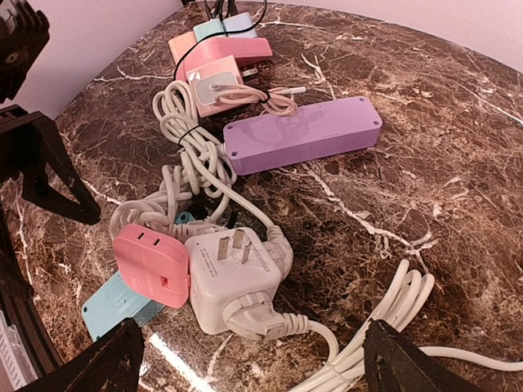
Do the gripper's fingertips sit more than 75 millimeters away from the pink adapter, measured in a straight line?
yes

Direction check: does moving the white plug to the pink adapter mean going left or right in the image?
left

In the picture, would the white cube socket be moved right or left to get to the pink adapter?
left

